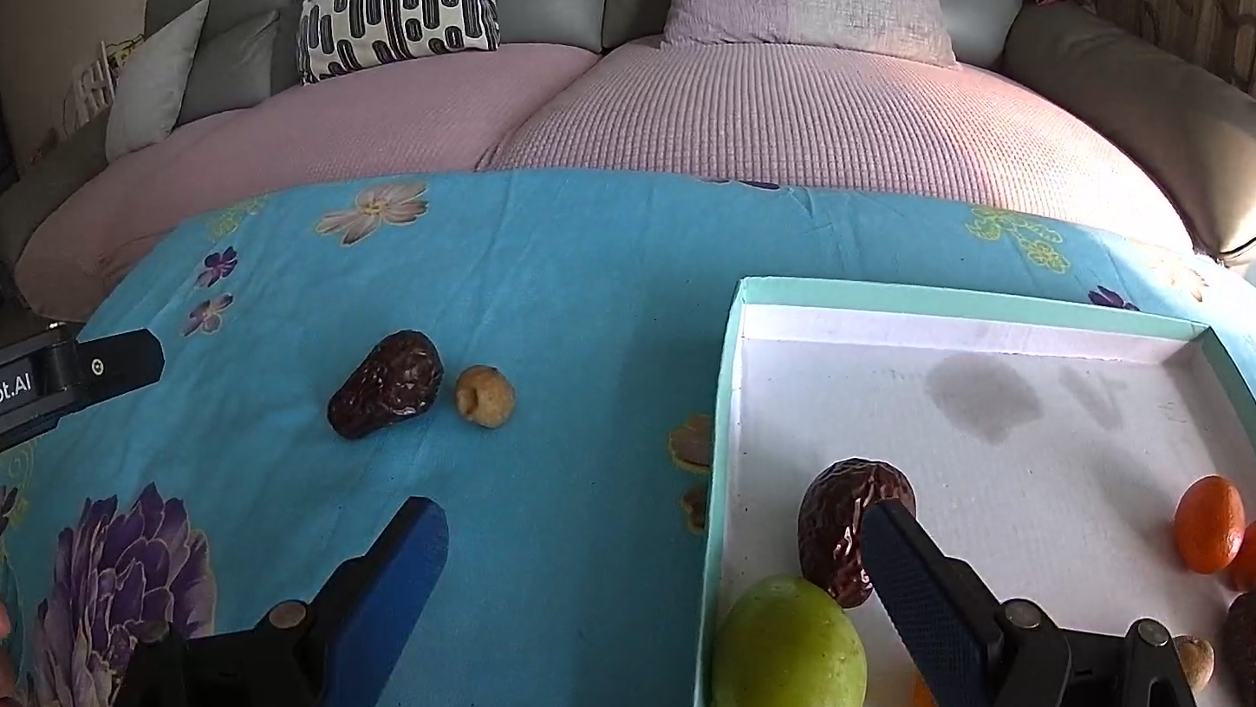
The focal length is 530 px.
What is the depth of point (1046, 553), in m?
0.14
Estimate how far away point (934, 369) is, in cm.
20.6
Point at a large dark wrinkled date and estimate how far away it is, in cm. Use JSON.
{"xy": [394, 382], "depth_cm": 19.0}
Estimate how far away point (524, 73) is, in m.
0.64
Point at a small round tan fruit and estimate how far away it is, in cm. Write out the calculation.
Pixel: (486, 399)
Endpoints: (474, 423), (495, 368)
Size in pixels = sqrt((495 - 474)^2 + (423 - 368)^2) = 59 px
Actual size: about 2.3 cm
Distance = focal length * actual size / size in pixels = 530 * 2.3 / 59 = 20.7 cm
